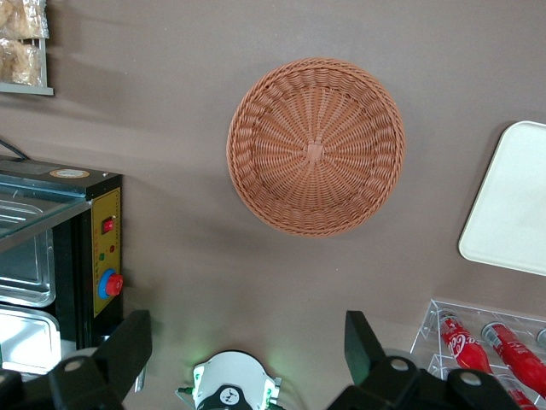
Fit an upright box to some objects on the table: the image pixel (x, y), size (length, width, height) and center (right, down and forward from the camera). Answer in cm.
1. round wicker basket: [316, 147]; [28.4, 28.2, 5.5]; [7.0, -9.3, 57.3] cm

